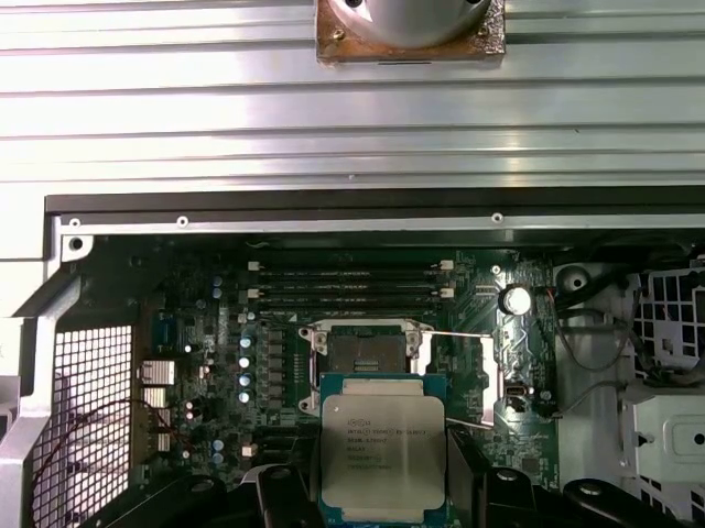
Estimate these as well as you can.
> How far is pixel (668, 217) from where the picture was taken?
Somewhere near 0.184 m.
> which is nearer, the cpu located at (382, 455) or pixel (100, 382)
Pretty sure it's the cpu located at (382, 455).
> If I drew a straight line from the cpu located at (382, 455) to pixel (641, 462), how long would it be?
roughly 0.187 m
> Checking: how far is pixel (641, 462) from my camera right now?
The depth is 0.243 m.
> What depth would a depth sensor at the camera report for pixel (590, 465)?
It's about 0.334 m away.
